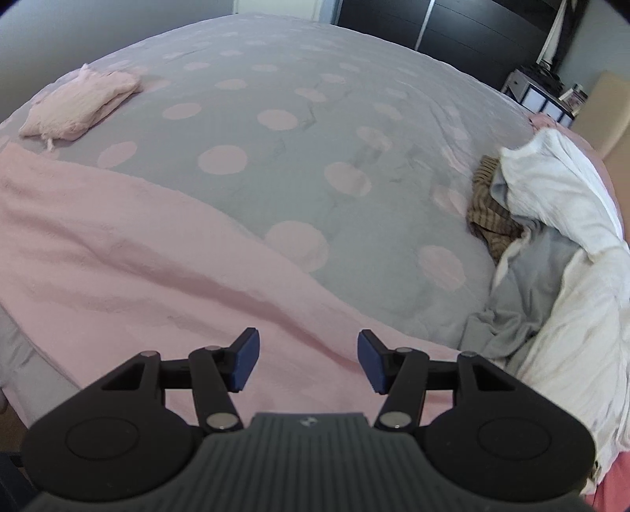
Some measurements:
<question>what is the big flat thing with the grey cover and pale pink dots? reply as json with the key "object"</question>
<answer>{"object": "bed"}</answer>
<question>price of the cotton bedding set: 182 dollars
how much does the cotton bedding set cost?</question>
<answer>182 dollars</answer>
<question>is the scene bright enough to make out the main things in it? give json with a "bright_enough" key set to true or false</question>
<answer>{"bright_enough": true}</answer>
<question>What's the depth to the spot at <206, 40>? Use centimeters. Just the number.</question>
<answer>76.7</answer>
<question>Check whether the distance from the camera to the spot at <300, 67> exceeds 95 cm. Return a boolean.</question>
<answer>False</answer>
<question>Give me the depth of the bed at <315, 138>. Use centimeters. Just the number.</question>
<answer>46.0</answer>
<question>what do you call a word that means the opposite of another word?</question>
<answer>an antonym</answer>
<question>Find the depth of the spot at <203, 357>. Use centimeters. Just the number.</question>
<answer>8.7</answer>
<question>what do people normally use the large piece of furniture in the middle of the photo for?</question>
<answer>sleeping or resting</answer>
